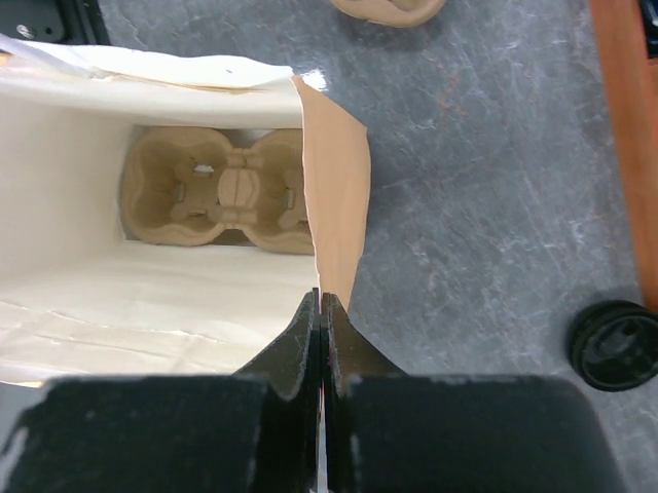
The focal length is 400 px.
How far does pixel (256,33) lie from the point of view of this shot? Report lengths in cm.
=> 37.9 cm or so.
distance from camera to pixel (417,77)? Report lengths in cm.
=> Estimated at 37.8 cm.
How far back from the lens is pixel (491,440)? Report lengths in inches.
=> About 1.2 in from the camera.
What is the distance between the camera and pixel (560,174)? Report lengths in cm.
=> It's 38.7 cm away.
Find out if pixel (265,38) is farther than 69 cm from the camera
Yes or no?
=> no
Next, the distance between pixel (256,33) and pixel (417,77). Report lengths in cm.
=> Roughly 15.9 cm in a straight line.
